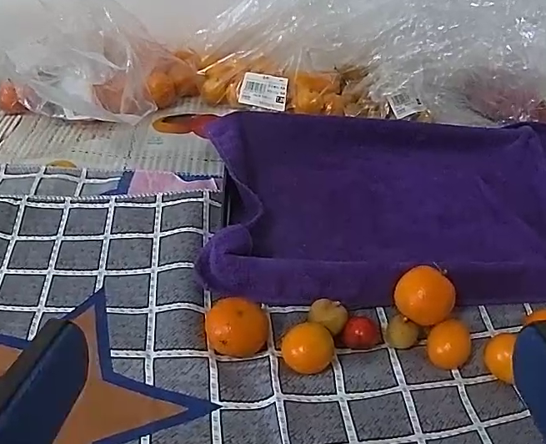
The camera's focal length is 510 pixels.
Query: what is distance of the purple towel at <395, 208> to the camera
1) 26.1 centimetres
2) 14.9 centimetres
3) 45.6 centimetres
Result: 3)
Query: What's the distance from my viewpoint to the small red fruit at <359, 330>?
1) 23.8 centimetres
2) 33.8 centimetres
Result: 2)
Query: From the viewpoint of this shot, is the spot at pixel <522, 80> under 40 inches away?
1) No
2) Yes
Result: 2)
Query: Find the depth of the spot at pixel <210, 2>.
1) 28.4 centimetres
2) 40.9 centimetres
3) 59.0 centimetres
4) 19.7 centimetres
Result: 3)
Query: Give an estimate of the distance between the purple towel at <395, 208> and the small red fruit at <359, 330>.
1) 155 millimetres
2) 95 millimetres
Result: 1)
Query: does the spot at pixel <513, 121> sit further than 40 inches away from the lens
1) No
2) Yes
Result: 1)
